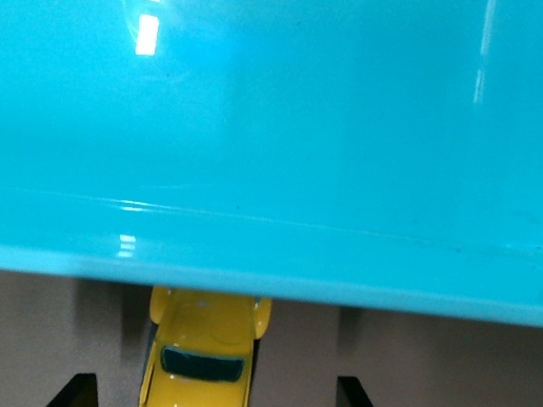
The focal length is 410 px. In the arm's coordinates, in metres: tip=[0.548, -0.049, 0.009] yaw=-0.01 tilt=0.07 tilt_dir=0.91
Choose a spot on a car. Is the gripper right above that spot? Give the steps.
Car: pixel (194, 387)
Where the gripper would land: (220, 385)
Error right in the image ≈ -0.009 m
Error up in the image ≈ 0.006 m
Image right, in the arm's axes = (cos(yaw), sin(yaw)) = (cos(-0.01), sin(-0.01)) = (1.000, -0.010)
Image up, in the arm's axes = (-sin(yaw), cos(yaw)) = (0.010, 1.000)
Move = error right * image right + error up * image up = -0.009 * (1.000, -0.010) + 0.006 * (0.010, 1.000) = (-0.009, 0.006) m
Target = tip + move = (0.548, -0.049) + (-0.009, 0.006) = (0.539, -0.043) m
Length of the move = sqrt((-0.009)^2 + 0.006^2) = 0.011 m
Lined up (within 0.02 m)? 0.011 < 0.02, so yes
